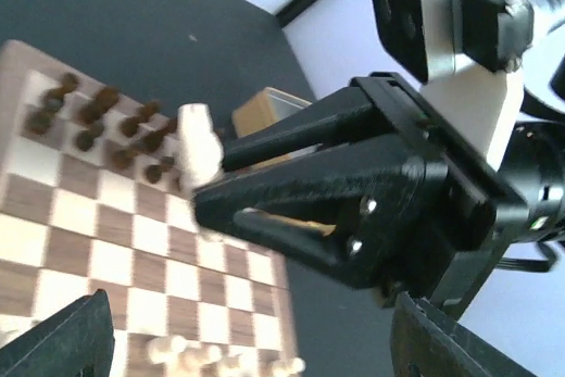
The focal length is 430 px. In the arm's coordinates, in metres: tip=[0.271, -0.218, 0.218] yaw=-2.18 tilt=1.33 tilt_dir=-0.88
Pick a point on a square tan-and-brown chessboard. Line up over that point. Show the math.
Square tan-and-brown chessboard: pixel (45, 226)
Where the gripper would land: below the picture
Offset right in the picture ≈ 0.000 m
Offset up in the picture ≈ 0.114 m
Picture right, in the arm's axes = (cos(yaw), sin(yaw)) = (cos(-2.18), sin(-2.18)) = (-0.572, -0.820)
Picture up, in the arm's axes = (-sin(yaw), cos(yaw)) = (0.820, -0.572)
Move = offset right × picture right + offset up × picture up = 0.000 × (-0.572, -0.820) + 0.114 × (0.820, -0.572) = (0.093, -0.065) m
Target = tip + move = (0.271, -0.218) + (0.093, -0.065) = (0.364, -0.283) m
Distance to move = √(0.093² + (-0.065)²) = 0.113 m
Lined up already (within 0.02 m)? 0.113 ≥ 0.02, so no
